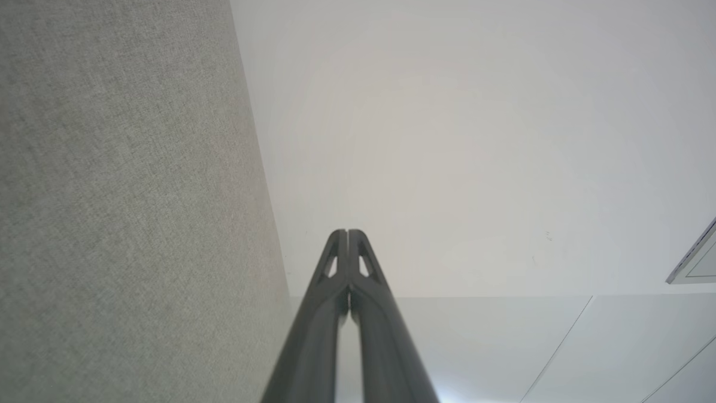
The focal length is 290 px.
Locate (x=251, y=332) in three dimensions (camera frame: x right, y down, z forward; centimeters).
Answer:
(-12.9, 15.9, 34.6)

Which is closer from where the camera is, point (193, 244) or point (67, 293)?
point (67, 293)

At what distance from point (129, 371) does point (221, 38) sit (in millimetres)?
308

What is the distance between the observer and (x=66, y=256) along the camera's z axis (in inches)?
5.11

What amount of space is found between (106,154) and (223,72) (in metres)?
0.19

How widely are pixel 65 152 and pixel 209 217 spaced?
0.13 m

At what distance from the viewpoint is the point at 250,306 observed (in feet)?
1.15

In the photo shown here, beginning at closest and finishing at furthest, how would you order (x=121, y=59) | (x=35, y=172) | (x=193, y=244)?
(x=35, y=172), (x=121, y=59), (x=193, y=244)

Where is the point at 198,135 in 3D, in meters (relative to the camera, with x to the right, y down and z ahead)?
(-0.135, -0.056, 0.246)

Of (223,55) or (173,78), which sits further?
(223,55)

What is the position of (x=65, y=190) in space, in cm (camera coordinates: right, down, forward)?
(-13.7, -0.5, 13.0)

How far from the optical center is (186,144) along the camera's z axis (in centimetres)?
22.5

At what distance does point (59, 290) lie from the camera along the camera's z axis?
127 mm

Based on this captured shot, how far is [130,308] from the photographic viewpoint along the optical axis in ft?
0.54

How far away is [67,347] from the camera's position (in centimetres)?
12.9

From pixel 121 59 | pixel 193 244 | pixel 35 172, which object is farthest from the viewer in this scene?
pixel 193 244

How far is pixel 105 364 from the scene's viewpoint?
149 millimetres

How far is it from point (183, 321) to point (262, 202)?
9.07 inches

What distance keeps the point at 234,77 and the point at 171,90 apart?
14.6 cm

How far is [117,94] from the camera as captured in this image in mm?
159

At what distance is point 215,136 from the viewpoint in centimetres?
27.8

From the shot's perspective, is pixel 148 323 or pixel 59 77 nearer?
pixel 59 77

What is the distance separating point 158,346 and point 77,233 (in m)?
0.10
